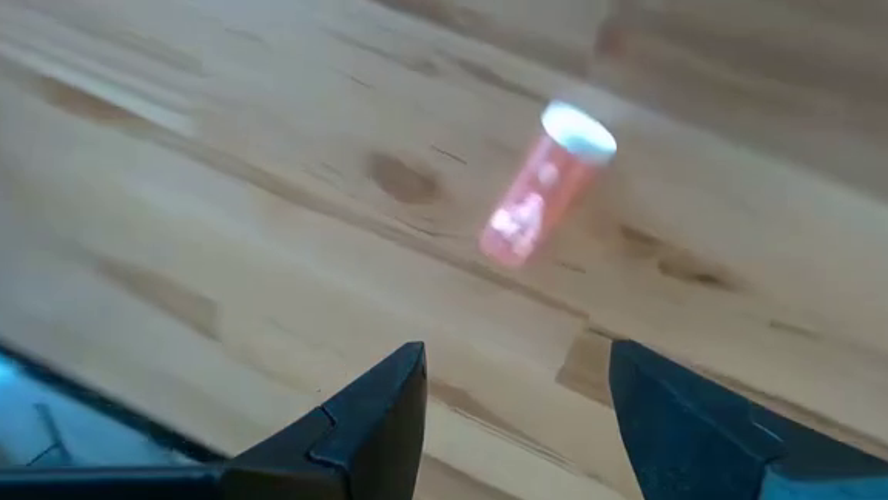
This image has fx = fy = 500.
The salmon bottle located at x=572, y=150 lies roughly 11.1 cm from the fingertips.
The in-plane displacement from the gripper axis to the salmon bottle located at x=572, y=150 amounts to 2.6 cm to the right and 3.3 cm up.
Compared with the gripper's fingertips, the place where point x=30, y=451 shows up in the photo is lower.
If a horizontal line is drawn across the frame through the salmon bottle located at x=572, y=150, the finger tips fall below it.
